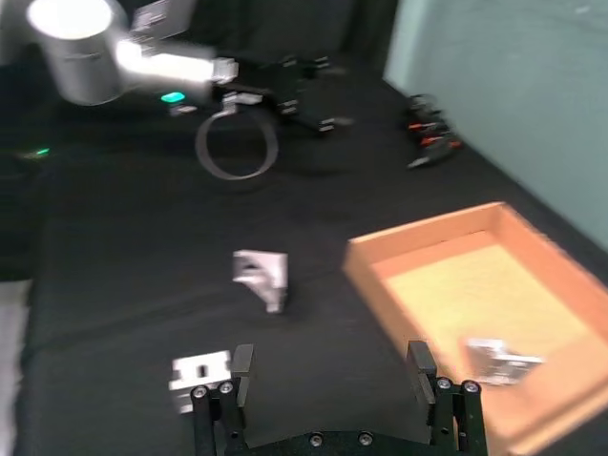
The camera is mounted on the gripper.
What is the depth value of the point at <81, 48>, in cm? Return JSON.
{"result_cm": 32.4}

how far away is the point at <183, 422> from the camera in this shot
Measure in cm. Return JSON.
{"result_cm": 25.1}

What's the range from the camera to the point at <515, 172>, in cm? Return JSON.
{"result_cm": 85.6}

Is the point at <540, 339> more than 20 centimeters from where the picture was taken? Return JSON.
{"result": true}

